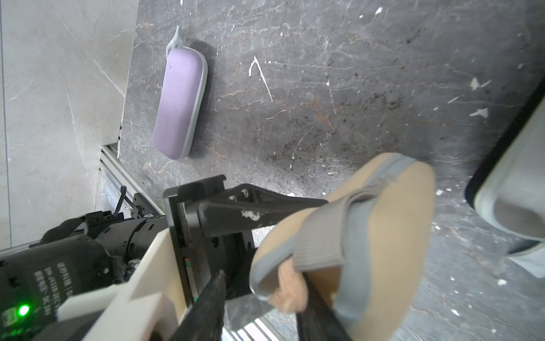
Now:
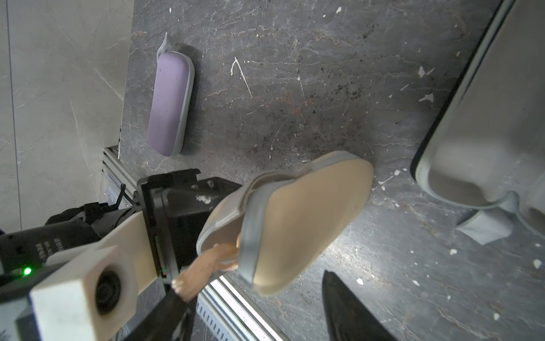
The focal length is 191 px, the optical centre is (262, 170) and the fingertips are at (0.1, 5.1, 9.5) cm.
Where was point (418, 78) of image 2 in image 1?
[470, 90]
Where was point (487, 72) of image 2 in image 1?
out of view
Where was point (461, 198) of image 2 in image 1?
[520, 227]
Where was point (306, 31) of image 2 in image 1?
[339, 33]
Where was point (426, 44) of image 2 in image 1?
[482, 53]
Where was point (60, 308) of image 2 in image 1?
out of view
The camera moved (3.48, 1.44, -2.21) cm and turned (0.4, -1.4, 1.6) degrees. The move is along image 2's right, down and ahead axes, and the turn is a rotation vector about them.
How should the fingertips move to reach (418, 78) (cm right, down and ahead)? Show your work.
Same point in image 1: (470, 90)
Lens distortion: small
With the camera's turn undone = (470, 90) rotated by (-0.4, 1.4, -1.6) degrees = (477, 83)
Shift in x = 477 − 418 = 59 px
Pixels from centre = 477 − 262 = 215 px
Depth = (focal length × move right − pixels from centre × move ahead) / shift = (191 × 3.48 − 215 × (-2.21)) / 59 = (664.68 − (-475.15)) / 59 = 1139.83 / 59 = 19.3 cm
Right of the camera ≈ 15.8 cm
Down from the camera ≈ -8.8 cm
Offset = (right, down, depth) − fingertips = (15.8, -8.8, 19.3) − (0.1, 5.1, 9.5) = (15.7, -13.9, 9.8) cm
Between the fingers? no
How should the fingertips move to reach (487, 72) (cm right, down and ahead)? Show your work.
Same point in image 1: out of view, so can't triangulate
Estimated depth ≈ 16.6 cm
Right of the camera ≈ 19.6 cm
Down from the camera ≈ -8.0 cm
Offset = (right, down, depth) − fingertips = (19.6, -8.0, 16.6) − (0.1, 5.1, 9.5) = (19.5, -13.1, 7.1) cm
Between the fingers? no
